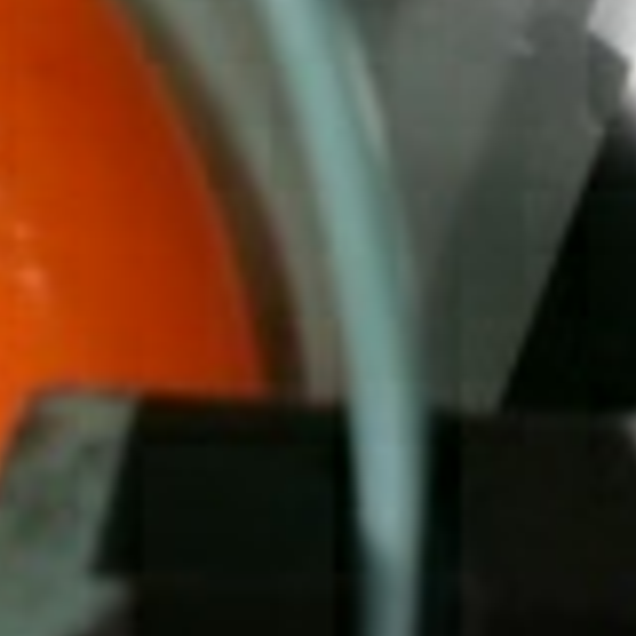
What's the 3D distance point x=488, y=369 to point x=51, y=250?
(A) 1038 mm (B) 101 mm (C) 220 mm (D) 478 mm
B
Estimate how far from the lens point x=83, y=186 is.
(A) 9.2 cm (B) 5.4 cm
A
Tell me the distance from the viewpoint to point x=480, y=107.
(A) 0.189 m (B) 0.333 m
A
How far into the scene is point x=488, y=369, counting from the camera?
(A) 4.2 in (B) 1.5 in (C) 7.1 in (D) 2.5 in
C
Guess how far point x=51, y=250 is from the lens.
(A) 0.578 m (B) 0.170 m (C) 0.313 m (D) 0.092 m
D
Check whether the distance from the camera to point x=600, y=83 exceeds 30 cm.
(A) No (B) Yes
A
